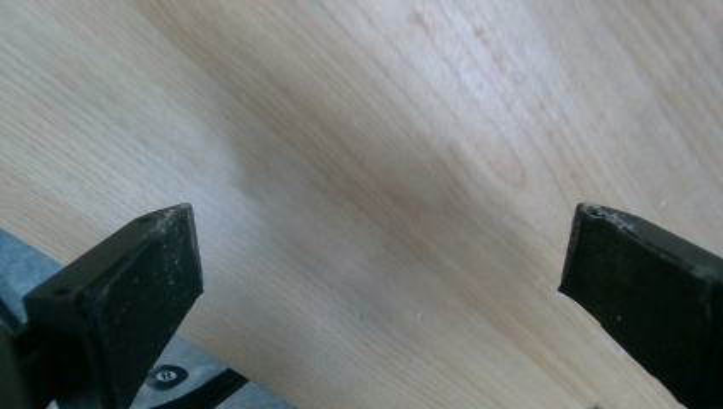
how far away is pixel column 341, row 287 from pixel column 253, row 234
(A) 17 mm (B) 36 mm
(B)
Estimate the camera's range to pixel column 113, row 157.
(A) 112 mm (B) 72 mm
(A)
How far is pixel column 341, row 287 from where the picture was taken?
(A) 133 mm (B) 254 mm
(A)
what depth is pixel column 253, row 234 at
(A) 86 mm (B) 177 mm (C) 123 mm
(C)
